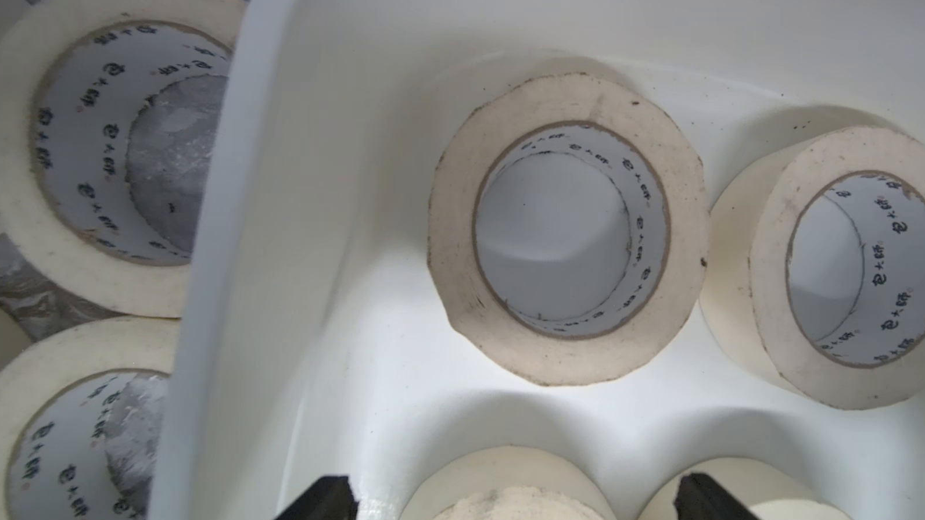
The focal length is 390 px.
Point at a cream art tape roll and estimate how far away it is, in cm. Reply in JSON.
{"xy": [843, 277], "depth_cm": 20.8}
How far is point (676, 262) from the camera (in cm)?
15.6
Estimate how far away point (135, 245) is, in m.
0.151
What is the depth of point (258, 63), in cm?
9.0
